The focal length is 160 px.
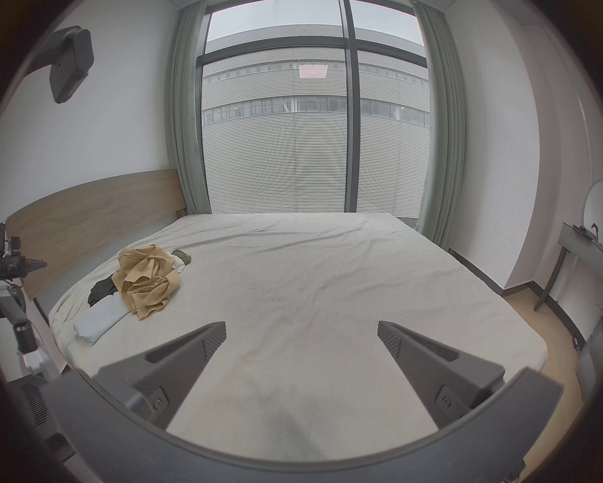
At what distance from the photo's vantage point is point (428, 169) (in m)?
1.154

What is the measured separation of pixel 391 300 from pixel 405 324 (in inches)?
3.54

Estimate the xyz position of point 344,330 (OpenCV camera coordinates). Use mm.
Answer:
(105, 207, 352)

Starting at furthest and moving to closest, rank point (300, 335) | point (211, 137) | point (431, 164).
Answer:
1. point (211, 137)
2. point (431, 164)
3. point (300, 335)

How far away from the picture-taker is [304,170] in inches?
55.94

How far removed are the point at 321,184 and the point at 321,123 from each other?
566 mm

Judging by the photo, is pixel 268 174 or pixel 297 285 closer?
pixel 297 285

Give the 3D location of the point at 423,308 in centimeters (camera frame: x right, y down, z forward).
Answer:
(35.3, 19.1, 38.0)

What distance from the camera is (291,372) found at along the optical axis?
26.7 cm

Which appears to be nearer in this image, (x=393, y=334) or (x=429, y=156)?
(x=393, y=334)

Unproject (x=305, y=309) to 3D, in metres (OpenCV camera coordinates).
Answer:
(0.012, 0.179, 0.421)

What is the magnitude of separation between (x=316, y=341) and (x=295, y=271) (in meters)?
0.287

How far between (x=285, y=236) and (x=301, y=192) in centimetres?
76.0

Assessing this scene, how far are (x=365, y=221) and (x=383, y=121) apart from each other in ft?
3.090

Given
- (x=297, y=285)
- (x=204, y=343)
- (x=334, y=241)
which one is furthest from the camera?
(x=334, y=241)

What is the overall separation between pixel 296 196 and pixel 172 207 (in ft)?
3.828

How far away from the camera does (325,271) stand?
58.5 centimetres

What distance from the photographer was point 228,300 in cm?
45.5

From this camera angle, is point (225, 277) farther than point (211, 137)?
No

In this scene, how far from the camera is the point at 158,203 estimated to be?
3.459 feet

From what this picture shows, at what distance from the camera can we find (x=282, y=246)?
0.776 m

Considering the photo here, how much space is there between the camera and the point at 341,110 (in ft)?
3.904

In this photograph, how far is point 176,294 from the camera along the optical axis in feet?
1.511
